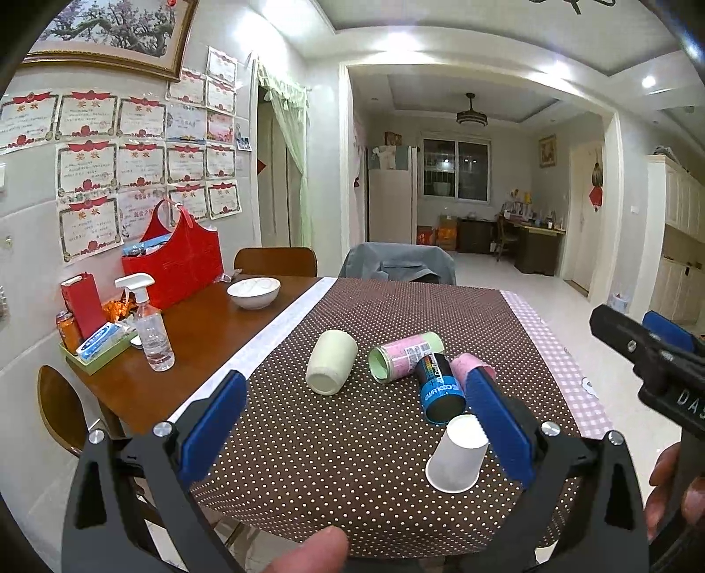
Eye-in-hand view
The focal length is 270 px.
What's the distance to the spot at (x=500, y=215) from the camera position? about 14.2 ft
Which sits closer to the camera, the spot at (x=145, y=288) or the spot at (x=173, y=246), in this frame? the spot at (x=145, y=288)
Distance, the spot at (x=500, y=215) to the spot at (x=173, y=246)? about 16.5 ft
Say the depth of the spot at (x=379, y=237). about 13.5 ft
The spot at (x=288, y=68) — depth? about 5.5 ft
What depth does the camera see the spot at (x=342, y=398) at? about 1.4 ft
